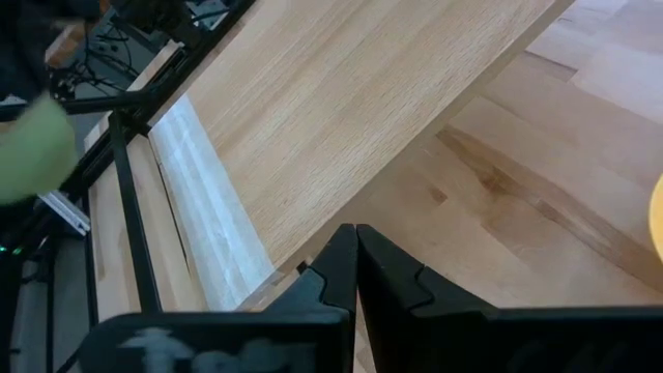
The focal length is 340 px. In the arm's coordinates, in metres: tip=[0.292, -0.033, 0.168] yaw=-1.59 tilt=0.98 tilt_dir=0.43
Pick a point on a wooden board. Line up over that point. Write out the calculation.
Wooden board: pixel (342, 78)
Spot straight below the gripper: (481, 309)
Error right in the picture ≈ -0.023 m
Error up in the picture ≈ 0.112 m
Picture right, in the arm's axes = (cos(yaw), sin(yaw)) = (cos(-1.59), sin(-1.59)) = (-0.019, -1.000)
Picture up, in the arm's axes = (-sin(yaw), cos(yaw)) = (1.000, -0.019)
Move = error right · picture right + error up · picture up = -0.023 · (-0.019, -1.000) + 0.112 · (1.000, -0.019) = (0.112, 0.021) m
Goal = tip + move = (0.292, -0.033) + (0.112, 0.021) = (0.404, -0.012) m
Distance to move = √(0.112² + 0.021²) = 0.114 m
Lined up to begin with (within 0.02 m)? 0.114 ≥ 0.02, so no
